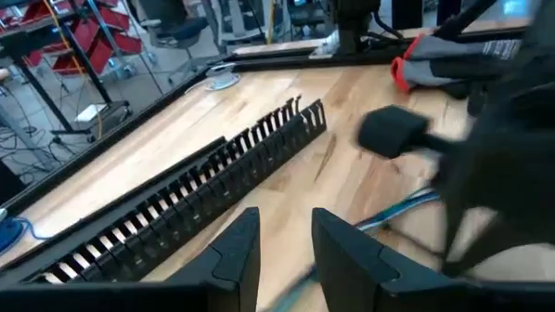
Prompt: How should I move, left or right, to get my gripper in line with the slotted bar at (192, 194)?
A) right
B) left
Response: B

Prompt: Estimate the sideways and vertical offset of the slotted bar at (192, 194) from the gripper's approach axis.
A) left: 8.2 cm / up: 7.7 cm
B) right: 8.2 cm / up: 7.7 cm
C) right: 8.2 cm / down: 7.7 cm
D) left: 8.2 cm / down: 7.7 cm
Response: D

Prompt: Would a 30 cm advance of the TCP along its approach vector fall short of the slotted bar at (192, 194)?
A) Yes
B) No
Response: B

